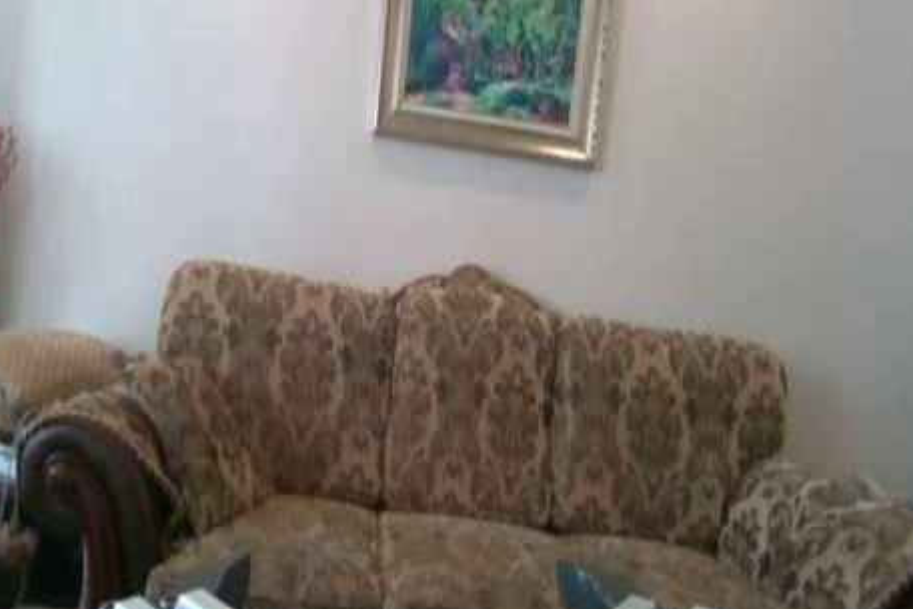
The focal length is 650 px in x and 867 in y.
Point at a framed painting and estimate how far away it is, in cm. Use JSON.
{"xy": [497, 25], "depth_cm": 224.3}
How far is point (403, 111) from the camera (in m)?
2.26
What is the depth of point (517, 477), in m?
1.98
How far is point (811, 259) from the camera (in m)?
2.29
